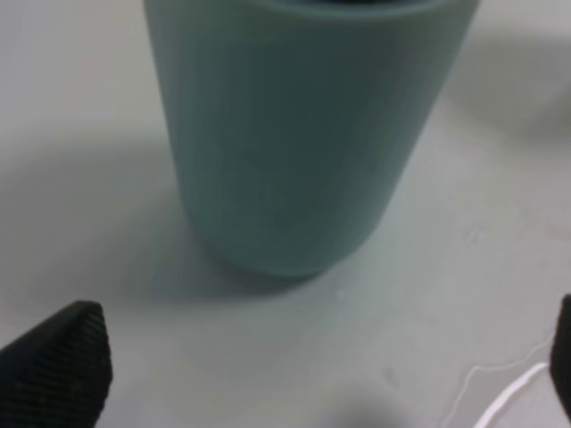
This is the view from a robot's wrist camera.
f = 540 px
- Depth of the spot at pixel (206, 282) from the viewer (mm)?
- That's 190 mm.
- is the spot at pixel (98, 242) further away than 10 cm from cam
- Yes
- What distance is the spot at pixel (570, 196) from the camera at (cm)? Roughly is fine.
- Estimated at 23 cm.
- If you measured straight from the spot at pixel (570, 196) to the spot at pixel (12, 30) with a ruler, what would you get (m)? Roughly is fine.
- About 0.27 m.
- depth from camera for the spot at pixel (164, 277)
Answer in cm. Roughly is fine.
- That's 19 cm.
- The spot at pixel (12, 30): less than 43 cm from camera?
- Yes
